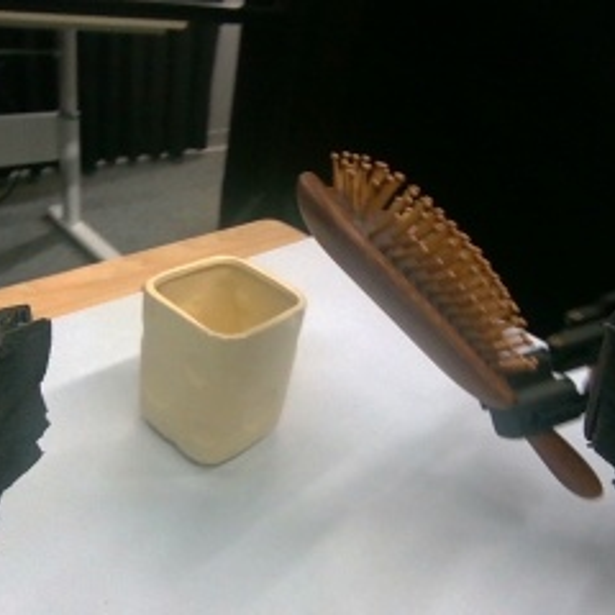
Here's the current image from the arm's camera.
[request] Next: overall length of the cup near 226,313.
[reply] 13.7 centimetres.
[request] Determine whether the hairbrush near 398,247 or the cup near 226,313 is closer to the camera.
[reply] It looks like the hairbrush is nearer.
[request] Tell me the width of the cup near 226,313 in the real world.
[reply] Roughly 9.6 centimetres.
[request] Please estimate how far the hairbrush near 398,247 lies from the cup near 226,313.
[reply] Somewhere around 20.2 centimetres.
